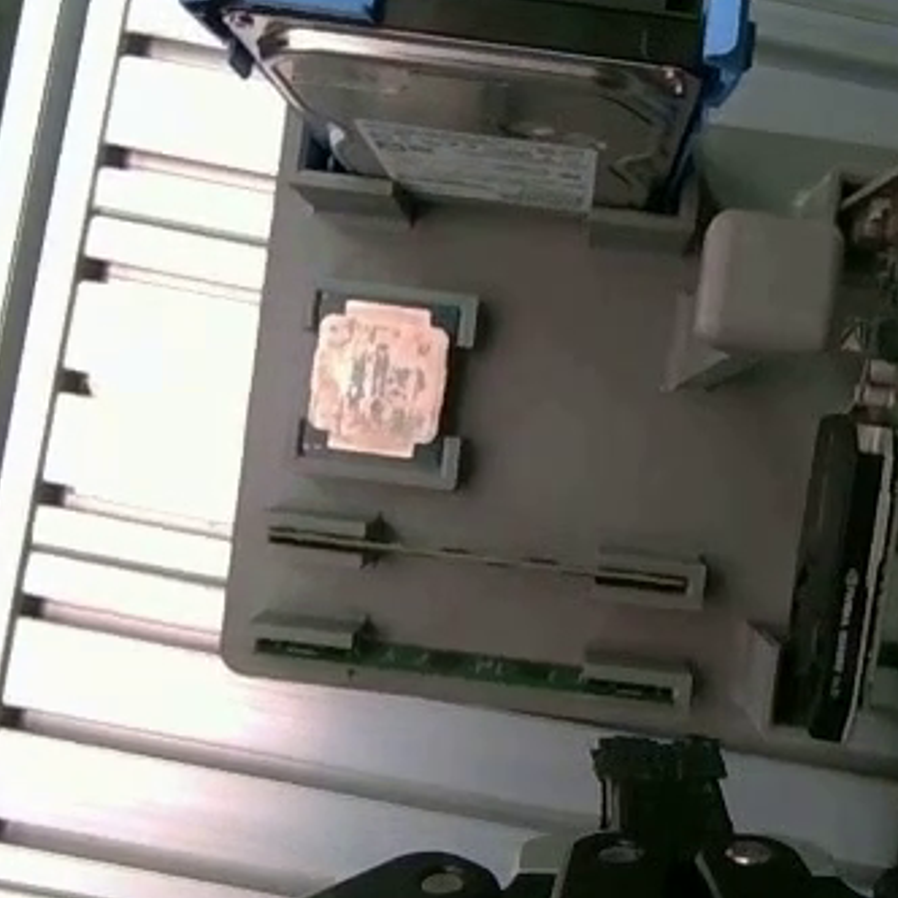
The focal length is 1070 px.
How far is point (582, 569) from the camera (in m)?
0.35
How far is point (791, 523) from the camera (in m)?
0.36
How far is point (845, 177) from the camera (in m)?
0.33
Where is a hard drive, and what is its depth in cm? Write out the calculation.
Location: (447, 71)
Endpoints: (212, 28), (706, 108)
Size in pixels = √((706 - 212)² + (108 - 28)²) = 500 px
Real size ≈ 10.9 cm
Depth = focal length · real size / size in pixels = 1070 · 10.9 / 500 = 23.3 cm
